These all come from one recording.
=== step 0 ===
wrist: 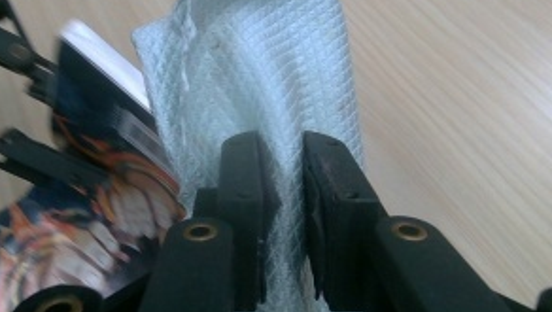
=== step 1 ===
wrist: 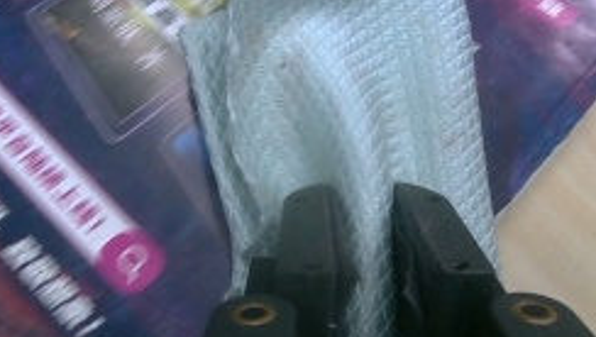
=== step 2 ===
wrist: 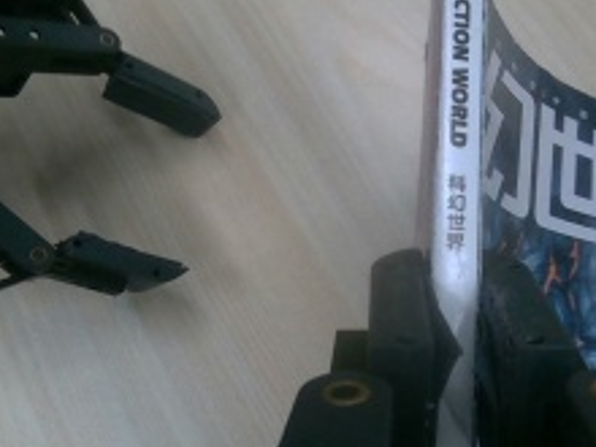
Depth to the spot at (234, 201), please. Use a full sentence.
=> Along the camera's viewing axis, the spot at (234, 201) is 245 millimeters out.
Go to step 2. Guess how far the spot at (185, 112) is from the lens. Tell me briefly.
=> The spot at (185, 112) is at a depth of 242 millimeters.
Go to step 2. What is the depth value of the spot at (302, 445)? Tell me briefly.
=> The depth of the spot at (302, 445) is 61 millimeters.
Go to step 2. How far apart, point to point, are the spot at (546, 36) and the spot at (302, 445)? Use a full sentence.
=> In the real scene, the spot at (546, 36) and the spot at (302, 445) are separated by 227 millimeters, point to point.
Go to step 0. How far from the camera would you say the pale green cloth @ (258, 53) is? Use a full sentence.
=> Seen from the camera, the pale green cloth @ (258, 53) lies at a depth of 100 millimeters.
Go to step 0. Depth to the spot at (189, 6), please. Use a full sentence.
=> As far as I can tell, the spot at (189, 6) is 94 millimeters from the camera.
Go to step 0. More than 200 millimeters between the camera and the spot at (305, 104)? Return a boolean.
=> false
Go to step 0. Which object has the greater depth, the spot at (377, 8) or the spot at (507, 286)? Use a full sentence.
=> When the spot at (377, 8) and the spot at (507, 286) are compared by camera distance, the farther is the spot at (377, 8).
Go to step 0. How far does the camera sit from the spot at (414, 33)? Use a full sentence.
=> Along the camera's viewing axis, the spot at (414, 33) is 275 millimeters out.
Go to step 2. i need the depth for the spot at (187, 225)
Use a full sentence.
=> The camera sees the spot at (187, 225) at a depth of 247 millimeters.
